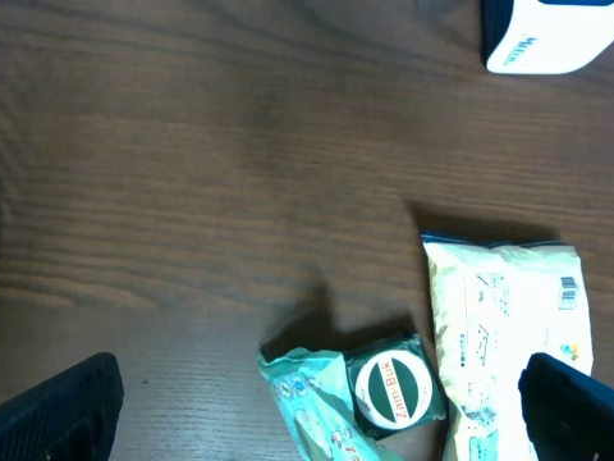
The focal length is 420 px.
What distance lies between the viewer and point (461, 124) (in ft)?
1.11

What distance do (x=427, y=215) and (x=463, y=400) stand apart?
138mm

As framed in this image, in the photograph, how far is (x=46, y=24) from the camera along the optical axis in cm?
32.0

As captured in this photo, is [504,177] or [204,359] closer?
[204,359]

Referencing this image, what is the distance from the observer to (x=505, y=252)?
0.915ft

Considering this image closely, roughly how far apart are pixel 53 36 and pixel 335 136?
0.753 ft

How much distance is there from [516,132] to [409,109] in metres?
0.09

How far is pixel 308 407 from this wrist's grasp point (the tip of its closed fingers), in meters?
0.18

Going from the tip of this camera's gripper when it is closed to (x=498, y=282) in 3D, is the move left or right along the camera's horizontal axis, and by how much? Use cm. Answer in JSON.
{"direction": "right", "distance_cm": 12.5}

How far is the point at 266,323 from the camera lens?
12.38 inches

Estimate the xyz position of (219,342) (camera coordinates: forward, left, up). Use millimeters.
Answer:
(311, 65, -83)

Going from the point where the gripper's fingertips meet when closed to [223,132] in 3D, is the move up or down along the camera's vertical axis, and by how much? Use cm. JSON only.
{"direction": "up", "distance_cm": 11.0}

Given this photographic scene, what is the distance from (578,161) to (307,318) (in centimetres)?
26.3

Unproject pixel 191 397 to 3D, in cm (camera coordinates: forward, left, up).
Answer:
(30.6, 8.5, -12.3)

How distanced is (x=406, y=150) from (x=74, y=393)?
29.7 centimetres

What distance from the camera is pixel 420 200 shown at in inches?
13.02

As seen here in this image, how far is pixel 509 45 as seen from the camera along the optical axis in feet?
1.01

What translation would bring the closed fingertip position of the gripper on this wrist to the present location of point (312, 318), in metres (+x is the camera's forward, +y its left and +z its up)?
(0.222, -0.003, -0.033)

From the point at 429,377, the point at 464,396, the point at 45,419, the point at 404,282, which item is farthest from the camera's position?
the point at 404,282

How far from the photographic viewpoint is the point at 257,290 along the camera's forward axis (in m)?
0.32

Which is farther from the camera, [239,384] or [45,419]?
[239,384]

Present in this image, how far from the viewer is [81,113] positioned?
0.32 metres

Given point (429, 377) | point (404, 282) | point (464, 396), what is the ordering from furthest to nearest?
point (404, 282)
point (429, 377)
point (464, 396)

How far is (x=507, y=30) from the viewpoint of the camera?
0.30 metres

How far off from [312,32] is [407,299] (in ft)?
0.74

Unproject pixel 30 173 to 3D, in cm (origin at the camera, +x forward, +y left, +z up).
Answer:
(31.1, 20.5, 4.2)

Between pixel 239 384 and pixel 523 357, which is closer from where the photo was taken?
pixel 523 357
